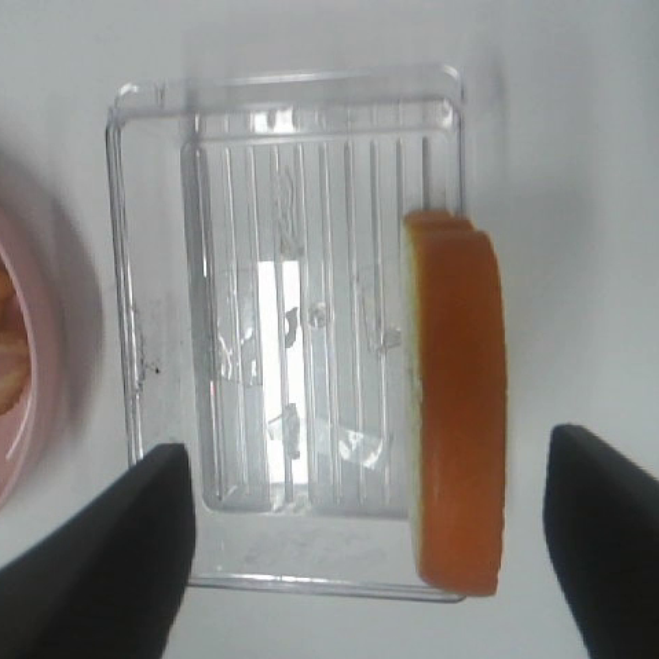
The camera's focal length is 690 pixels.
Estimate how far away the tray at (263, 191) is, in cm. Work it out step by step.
Actual size: about 23.2 cm
Opposite edges: (284, 76), (290, 589)
Size in pixels = sqrt((290 - 284)^2 + (589 - 76)^2) = 513 px
Distance from the camera = focal length * actual size / size in pixels = 690 * 23.2 / 513 = 31.2 cm
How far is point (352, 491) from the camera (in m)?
0.312
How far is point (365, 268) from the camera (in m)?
0.300
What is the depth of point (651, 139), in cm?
27.5
